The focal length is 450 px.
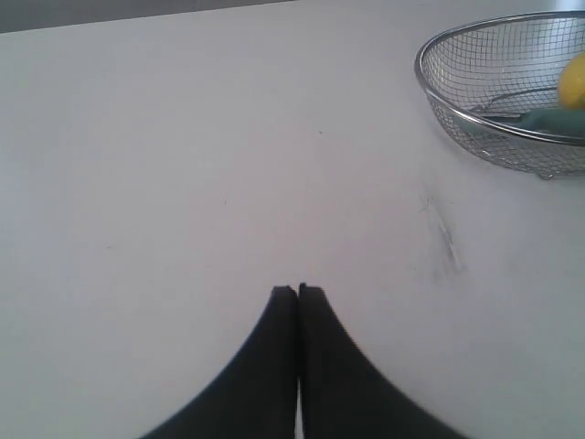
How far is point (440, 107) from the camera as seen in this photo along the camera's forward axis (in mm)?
342

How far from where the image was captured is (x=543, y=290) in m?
0.274

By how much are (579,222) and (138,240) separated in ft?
1.000

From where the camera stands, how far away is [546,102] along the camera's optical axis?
1.376 feet

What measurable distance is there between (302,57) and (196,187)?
25.8cm

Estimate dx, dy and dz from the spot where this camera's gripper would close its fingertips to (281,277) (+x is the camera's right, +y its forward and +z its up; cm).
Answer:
(-0.8, 16.6, -1.8)

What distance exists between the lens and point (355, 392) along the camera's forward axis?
7.1 centimetres

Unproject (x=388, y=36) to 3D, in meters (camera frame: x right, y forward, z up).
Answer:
(0.125, 0.580, 0.209)

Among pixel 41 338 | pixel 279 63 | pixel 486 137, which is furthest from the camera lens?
pixel 279 63

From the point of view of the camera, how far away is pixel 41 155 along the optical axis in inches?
15.45

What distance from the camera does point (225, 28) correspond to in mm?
612

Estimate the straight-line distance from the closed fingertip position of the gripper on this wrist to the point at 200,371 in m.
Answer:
0.143

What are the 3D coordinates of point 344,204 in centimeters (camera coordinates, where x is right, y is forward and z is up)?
(4.0, 33.6, -0.4)

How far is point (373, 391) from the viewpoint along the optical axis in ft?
0.235

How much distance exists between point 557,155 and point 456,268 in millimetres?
117

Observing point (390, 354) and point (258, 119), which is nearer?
point (390, 354)

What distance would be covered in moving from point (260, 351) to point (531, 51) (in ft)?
1.518

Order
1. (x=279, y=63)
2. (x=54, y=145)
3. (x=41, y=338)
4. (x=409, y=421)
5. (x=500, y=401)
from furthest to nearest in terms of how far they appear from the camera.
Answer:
1. (x=279, y=63)
2. (x=54, y=145)
3. (x=41, y=338)
4. (x=500, y=401)
5. (x=409, y=421)

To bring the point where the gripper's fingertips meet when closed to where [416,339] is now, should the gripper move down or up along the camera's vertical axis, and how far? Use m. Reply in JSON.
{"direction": "down", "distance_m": 0.046}

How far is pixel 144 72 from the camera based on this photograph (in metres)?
0.514

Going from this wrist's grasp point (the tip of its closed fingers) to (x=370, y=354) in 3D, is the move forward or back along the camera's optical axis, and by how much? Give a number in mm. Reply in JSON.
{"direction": "forward", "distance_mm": 125}

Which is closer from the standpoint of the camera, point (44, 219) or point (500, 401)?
point (500, 401)

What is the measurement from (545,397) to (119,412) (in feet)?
0.692

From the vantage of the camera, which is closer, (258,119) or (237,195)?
(237,195)

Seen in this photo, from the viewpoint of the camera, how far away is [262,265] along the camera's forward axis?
293mm

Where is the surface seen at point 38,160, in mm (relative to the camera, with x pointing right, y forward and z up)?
(-214, 387, 33)

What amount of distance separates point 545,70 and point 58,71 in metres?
0.519
